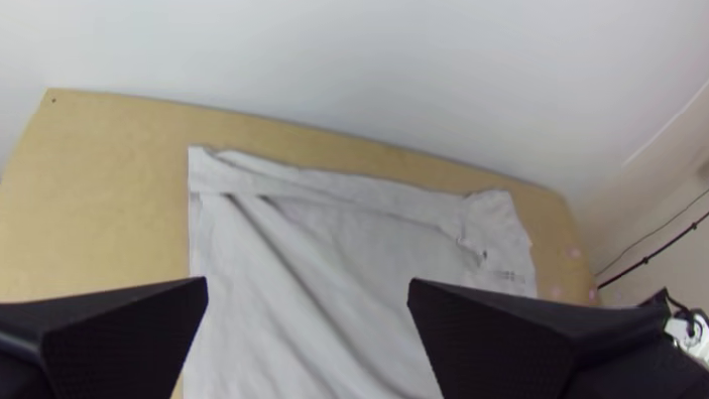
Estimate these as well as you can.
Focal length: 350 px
- How far is point (565, 345) from where the picture was taken?
- 1.9 inches.
- How far is point (499, 160) from where the picture was taken?
- 30.0 inches.
- How far is point (366, 394) from where the picture was taken?
- 14.3 inches.
- How far is point (158, 178) from where the picture was taken?
- 15.2 inches.
- How far is point (148, 262) from where the picture was taken?
- 13.0 inches.
- How far is point (252, 109) from where the picture was taken?
- 20.5 inches.
